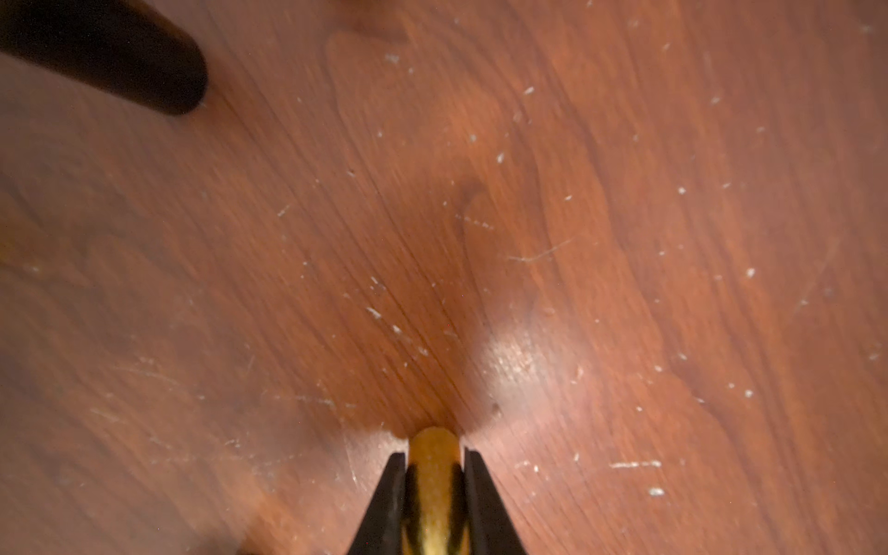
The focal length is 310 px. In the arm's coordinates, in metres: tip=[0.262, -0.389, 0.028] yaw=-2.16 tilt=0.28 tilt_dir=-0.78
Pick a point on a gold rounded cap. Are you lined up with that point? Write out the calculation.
Gold rounded cap: pixel (435, 447)
Spot straight below the gripper: (437, 461)
Error right in the image ≈ -0.002 m
Error up in the image ≈ 0.006 m
Image right, in the arm's axes = (cos(yaw), sin(yaw)) = (cos(-2.16), sin(-2.16)) = (-0.556, -0.831)
Image up, in the arm's axes = (-sin(yaw), cos(yaw)) = (0.831, -0.556)
Move = error right × image right + error up × image up = -0.002 × (-0.556, -0.831) + 0.006 × (0.831, -0.556) = (0.006, -0.002) m
New position = tip + move = (0.262, -0.389) + (0.006, -0.002) = (0.268, -0.391) m
Distance to move = √(0.006² + (-0.002)²) = 0.006 m
Lined up (within 0.02 m)? 0.006 < 0.02, so yes
